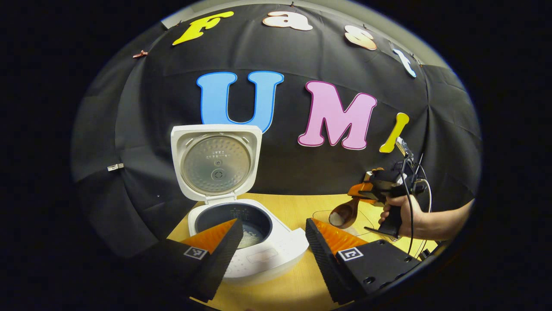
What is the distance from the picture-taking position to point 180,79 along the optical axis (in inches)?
14.88

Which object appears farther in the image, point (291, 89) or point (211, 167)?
point (291, 89)

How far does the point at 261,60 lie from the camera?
396 millimetres

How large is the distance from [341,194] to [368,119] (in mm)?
534

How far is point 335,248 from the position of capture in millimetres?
76

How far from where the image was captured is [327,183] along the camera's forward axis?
0.70 metres

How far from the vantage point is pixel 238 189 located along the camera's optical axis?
0.43 meters

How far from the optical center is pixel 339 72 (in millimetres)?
422

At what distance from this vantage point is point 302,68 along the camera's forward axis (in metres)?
0.42

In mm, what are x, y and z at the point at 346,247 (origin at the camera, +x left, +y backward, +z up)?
(-53, -73, -74)

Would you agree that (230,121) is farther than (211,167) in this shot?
Yes

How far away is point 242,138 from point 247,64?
347 mm

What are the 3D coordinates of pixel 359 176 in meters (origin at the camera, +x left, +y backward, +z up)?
(-0.491, -0.692, -0.106)

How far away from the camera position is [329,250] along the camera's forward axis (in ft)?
0.24

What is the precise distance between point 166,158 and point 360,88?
3.262 ft

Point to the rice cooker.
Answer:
(255,245)

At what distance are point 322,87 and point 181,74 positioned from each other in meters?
0.59
